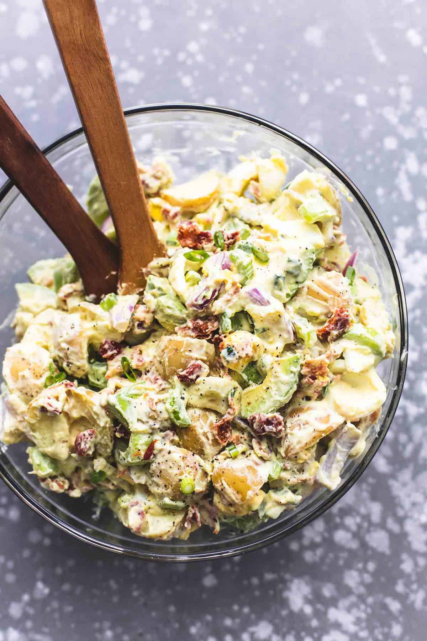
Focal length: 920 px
Question: How wide does the hand have to open to take the bacon bit @ (199, 327), in cm?
Answer: 1.1 cm

Question: Work out how long the potato chunk @ (181, 354) is. I need it in cm.
Answer: 3.2 cm

Question: What is the maximum extent of the bacon bit @ (199, 327), in cm?
Answer: 2.4 cm

